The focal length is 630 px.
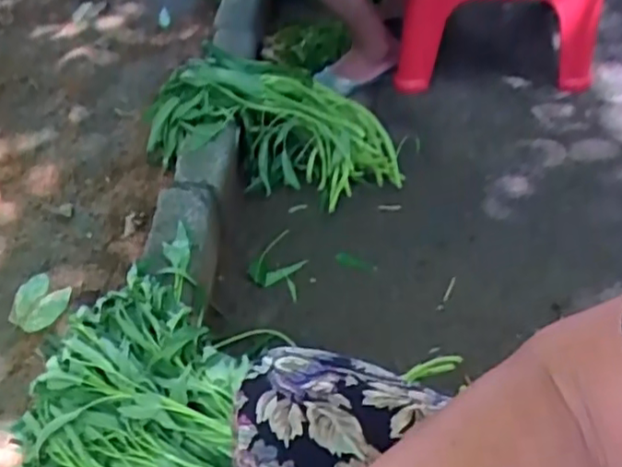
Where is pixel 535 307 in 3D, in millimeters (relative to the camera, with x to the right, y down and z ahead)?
(341, 113, 988)

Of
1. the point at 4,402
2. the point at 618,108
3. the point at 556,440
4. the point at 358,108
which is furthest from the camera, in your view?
the point at 618,108

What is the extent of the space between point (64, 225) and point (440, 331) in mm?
662

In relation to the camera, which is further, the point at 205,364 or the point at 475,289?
the point at 475,289

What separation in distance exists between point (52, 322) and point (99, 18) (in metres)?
0.888

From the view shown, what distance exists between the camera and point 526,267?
101.9 cm

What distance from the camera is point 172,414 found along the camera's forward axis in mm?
634

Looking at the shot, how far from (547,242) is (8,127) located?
1066mm

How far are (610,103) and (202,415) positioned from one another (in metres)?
1.088

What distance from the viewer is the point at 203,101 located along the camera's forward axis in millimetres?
1064

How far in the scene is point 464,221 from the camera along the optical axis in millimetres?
1111

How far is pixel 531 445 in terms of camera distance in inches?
11.66

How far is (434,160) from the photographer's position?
1.222 metres

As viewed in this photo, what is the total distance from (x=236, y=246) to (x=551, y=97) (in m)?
0.759

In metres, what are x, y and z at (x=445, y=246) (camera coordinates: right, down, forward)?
(0.219, 0.022, 1.051)

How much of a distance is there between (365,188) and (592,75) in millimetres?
603

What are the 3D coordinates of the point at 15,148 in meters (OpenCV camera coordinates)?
(-0.596, -0.172, 1.247)

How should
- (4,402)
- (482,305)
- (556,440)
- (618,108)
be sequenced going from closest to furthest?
(556,440) < (4,402) < (482,305) < (618,108)

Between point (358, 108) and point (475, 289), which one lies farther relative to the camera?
point (358, 108)

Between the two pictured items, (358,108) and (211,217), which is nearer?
(211,217)

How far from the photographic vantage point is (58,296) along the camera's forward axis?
3.182ft

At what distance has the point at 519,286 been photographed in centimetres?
100.4

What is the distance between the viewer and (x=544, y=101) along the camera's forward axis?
1.346 metres
